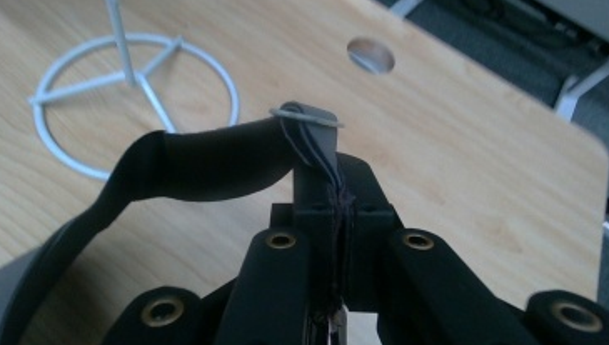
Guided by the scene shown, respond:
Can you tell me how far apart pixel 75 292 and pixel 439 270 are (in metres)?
0.198

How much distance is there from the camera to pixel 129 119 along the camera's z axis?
25.1 cm

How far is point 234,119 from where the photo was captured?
27.2cm

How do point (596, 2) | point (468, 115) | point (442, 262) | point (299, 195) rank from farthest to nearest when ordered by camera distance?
point (596, 2)
point (468, 115)
point (299, 195)
point (442, 262)

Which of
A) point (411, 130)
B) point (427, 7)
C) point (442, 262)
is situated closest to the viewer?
point (442, 262)

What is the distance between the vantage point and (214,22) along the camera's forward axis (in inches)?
12.72

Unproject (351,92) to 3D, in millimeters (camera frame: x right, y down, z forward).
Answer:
(41, -71, 323)

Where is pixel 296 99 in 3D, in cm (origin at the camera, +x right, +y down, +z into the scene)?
(-0.7, -6.1, 30.2)

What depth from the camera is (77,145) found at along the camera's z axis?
231 mm

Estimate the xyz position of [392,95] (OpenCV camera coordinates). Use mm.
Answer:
(81, -70, 335)

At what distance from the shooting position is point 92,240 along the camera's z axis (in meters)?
0.205

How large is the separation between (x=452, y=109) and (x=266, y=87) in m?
0.179

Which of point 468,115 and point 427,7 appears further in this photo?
point 427,7

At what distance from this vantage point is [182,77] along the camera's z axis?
282 mm

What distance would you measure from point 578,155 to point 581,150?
1.0 centimetres

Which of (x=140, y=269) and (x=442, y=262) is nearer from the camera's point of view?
(x=442, y=262)

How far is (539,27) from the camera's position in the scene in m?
1.712

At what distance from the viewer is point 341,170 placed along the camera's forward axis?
0.099 m

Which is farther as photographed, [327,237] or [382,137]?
[382,137]

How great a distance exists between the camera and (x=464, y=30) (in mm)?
1559

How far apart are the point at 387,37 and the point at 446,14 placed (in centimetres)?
142.9

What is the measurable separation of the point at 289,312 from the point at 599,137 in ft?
5.820

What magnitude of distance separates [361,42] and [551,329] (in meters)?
0.345
